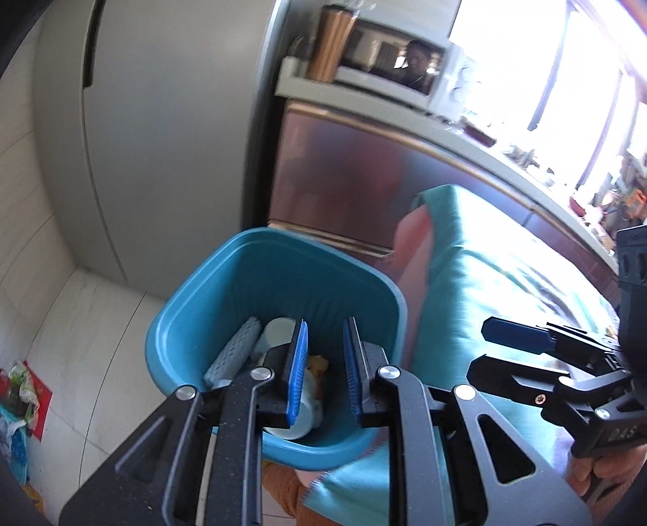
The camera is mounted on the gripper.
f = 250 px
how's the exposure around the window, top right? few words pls overexposed, blown out to white
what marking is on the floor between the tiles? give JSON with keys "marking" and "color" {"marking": "thin straight joint lines", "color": "dark"}
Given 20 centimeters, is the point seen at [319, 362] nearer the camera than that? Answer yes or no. No.
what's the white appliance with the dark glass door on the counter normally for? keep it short heating food
